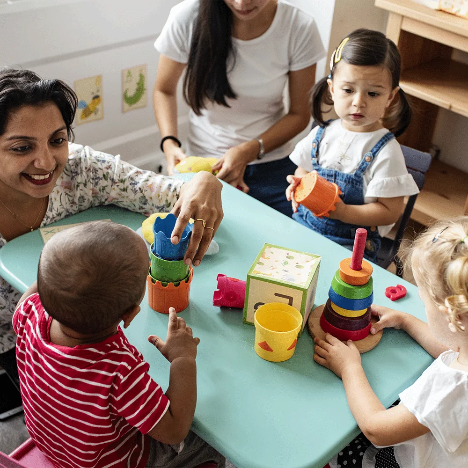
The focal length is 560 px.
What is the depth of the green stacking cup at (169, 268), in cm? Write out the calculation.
Opposite edges: (150, 259), (188, 271)
Actual size ~ 8.3 cm
Size in pixels = sqrt((188 - 150)**2 + (271 - 259)**2) = 40 px
Distance from the camera = focal length * actual size / size in pixels = 560 * 8.3 / 40 = 116.2 cm
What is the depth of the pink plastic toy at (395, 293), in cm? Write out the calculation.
Opposite edges: (384, 292), (406, 292)
Actual size ~ 5.0 cm
Size in pixels = 406 - 384 = 22 px
Distance from the camera = focal length * actual size / size in pixels = 560 * 5.0 / 22 = 127.3 cm
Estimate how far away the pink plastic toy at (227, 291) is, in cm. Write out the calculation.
Opposite edges: (223, 274), (219, 306)
Actual size ~ 7.0 cm
Size in pixels = sqrt((223 - 219)**2 + (306 - 274)**2) = 32 px
Distance from the camera = focal length * actual size / size in pixels = 560 * 7.0 / 32 = 122.5 cm
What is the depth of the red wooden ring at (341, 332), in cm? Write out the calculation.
Opposite edges: (320, 324), (369, 332)
Actual size ~ 10.2 cm
Size in pixels = sqrt((369 - 320)**2 + (332 - 324)**2) = 50 px
Distance from the camera = focal length * actual size / size in pixels = 560 * 10.2 / 50 = 114.2 cm
